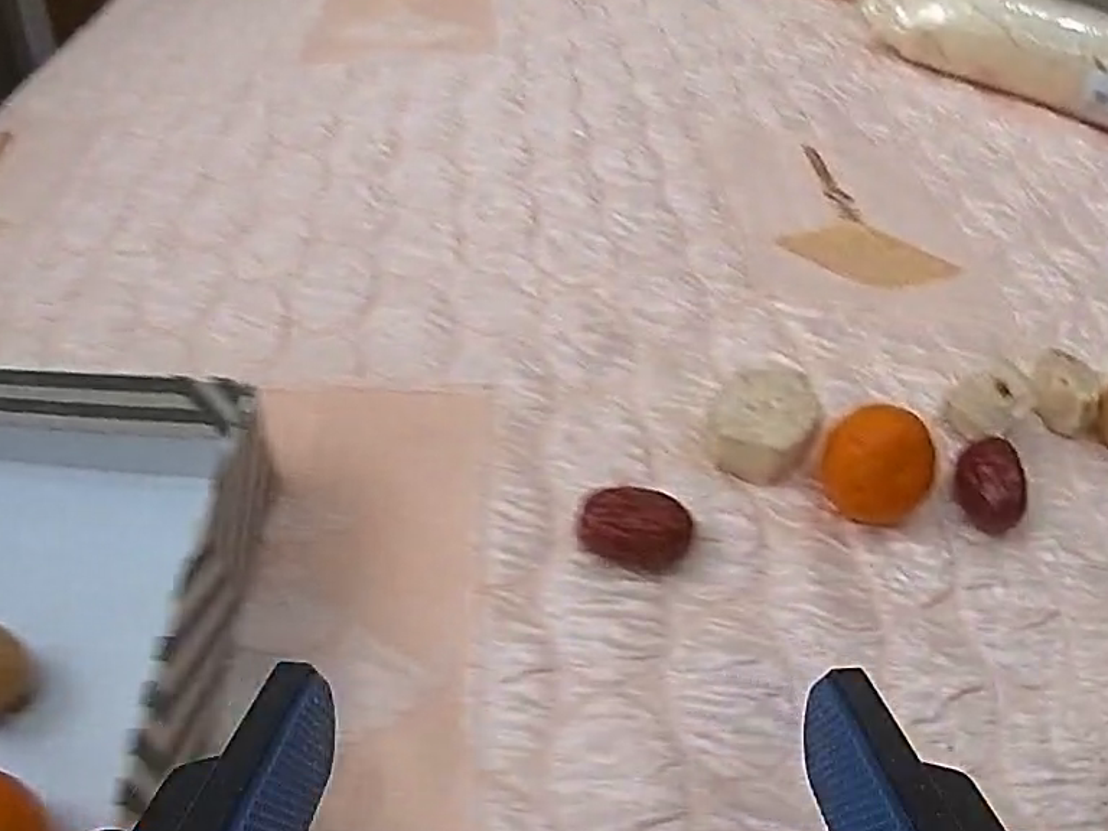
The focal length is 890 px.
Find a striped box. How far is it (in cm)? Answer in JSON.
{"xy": [231, 524], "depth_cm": 19.3}
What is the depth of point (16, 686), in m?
0.17
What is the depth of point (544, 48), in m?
0.42
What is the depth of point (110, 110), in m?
0.37
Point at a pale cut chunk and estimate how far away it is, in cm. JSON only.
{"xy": [765, 423], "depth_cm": 23.4}
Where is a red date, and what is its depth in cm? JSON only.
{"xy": [635, 530], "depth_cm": 21.1}
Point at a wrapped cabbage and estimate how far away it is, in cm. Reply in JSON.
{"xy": [1097, 77], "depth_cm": 39.9}
